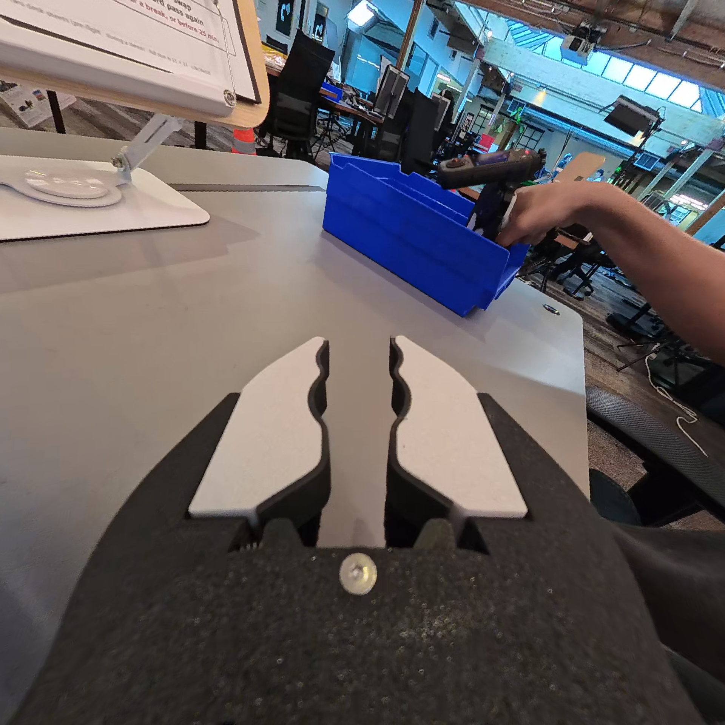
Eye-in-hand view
<question>For the point at <325, 239> and the point at <204, 53>, how much farther from the camera is the first?
Options: 7.4 inches | 16.0 inches</question>
<answer>7.4 inches</answer>
<question>Is it the point at <592, 453> or the point at <25, 320> that's closer to the camera?
Options: the point at <592, 453> | the point at <25, 320></question>
<answer>the point at <25, 320></answer>
<question>Tell me how much more distant the point at <714, 514> is than the point at <161, 395>.
Options: 3.2 inches | 6.7 inches | 14.0 inches</question>
<answer>6.7 inches</answer>
<question>How far away from the viewer does the point at <298, 428> sit?
Options: 5.7 inches | 3.2 inches</question>
<answer>3.2 inches</answer>
